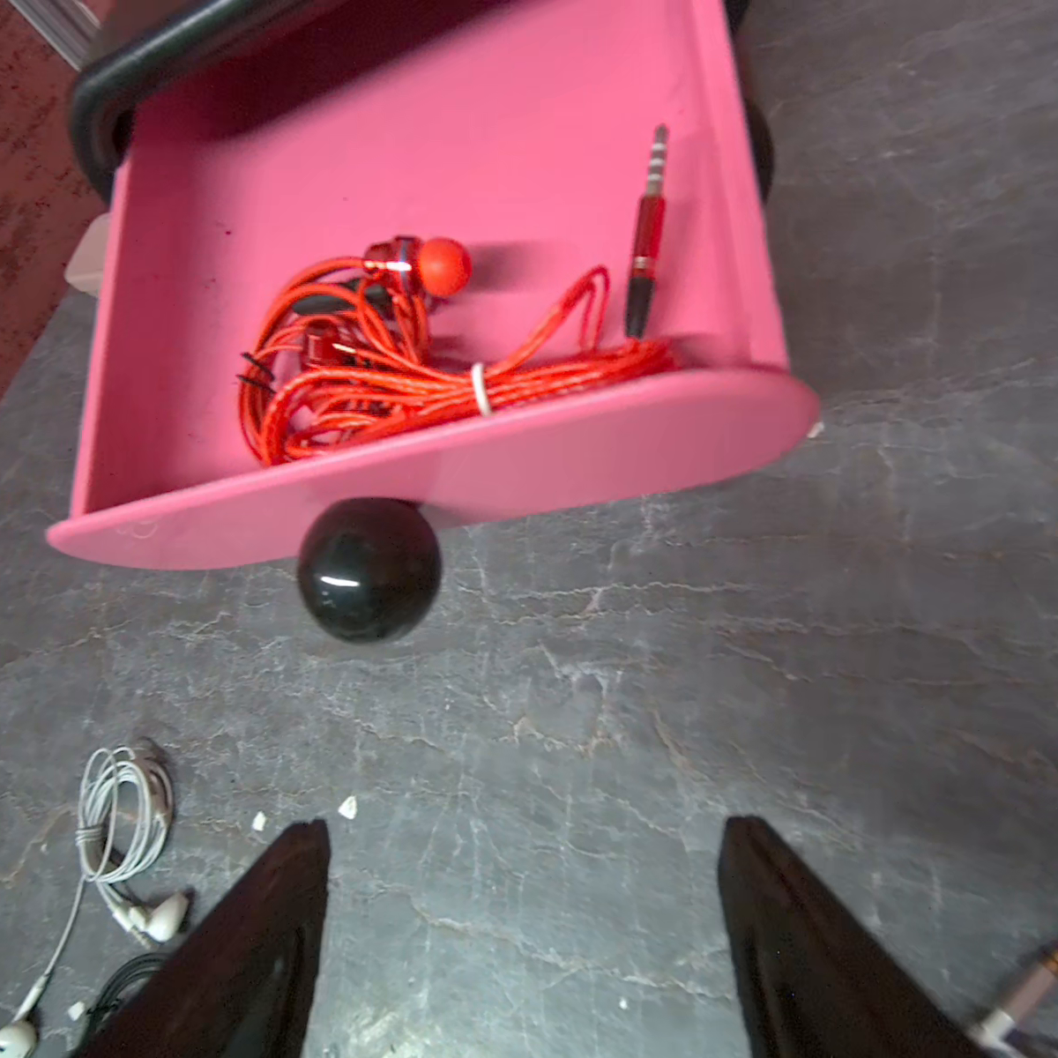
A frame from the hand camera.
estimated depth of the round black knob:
12 cm
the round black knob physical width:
3 cm
